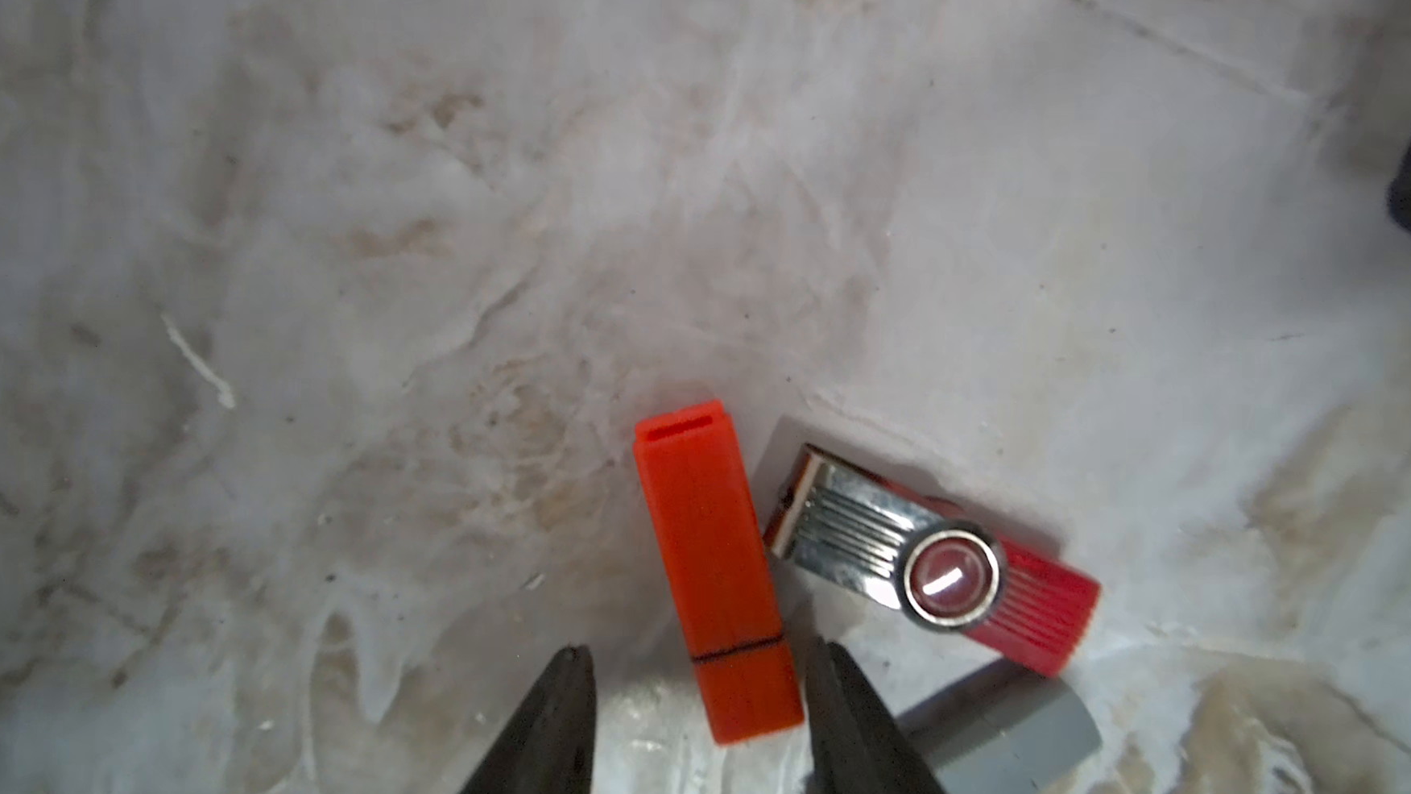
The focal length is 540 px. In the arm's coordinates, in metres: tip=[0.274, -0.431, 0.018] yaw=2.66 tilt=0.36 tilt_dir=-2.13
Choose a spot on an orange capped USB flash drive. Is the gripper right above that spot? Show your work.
Orange capped USB flash drive: at (714, 574)
Going straight down, the gripper lands at: (707, 665)
Error right in the image ≈ 0.001 m
Error up in the image ≈ 0.019 m
Image right, in the arm's axes = (cos(yaw), sin(yaw)) = (cos(2.66), sin(2.66)) = (-0.886, 0.463)
Image up, in the arm's axes = (-sin(yaw), cos(yaw)) = (-0.463, -0.886)
Move = error right × image right + error up × image up = 0.001 × (-0.886, 0.463) + 0.019 × (-0.463, -0.886) = (-0.010, -0.016) m
Goal = tip + move = (0.274, -0.431) + (-0.010, -0.016) = (0.264, -0.447) m
Length of the move = √((-0.010)² + (-0.016)²) = 0.019 m
Lined up (within 0.02 m)? 0.019 < 0.02, so yes
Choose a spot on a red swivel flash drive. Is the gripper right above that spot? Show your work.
Red swivel flash drive: at (928, 566)
Going straight down, the gripper lands at: (707, 665)
Error right in the image ≈ 0.036 m
Error up in the image ≈ 0.020 m
Image right, in the arm's axes = (cos(yaw), sin(yaw)) = (cos(2.66), sin(2.66)) = (-0.886, 0.463)
Image up, in the arm's axes = (-sin(yaw), cos(yaw)) = (-0.463, -0.886)
Move = error right × image right + error up × image up = 0.036 × (-0.886, 0.463) + 0.020 × (-0.463, -0.886) = (-0.041, -0.001) m
Goal = tip + move = (0.274, -0.431) + (-0.041, -0.001) = (0.233, -0.432) m
Length of the move = √((-0.041)² + (-0.001)²) = 0.041 m
Lined up (within 0.02 m)? 0.041 ≥ 0.02, so no
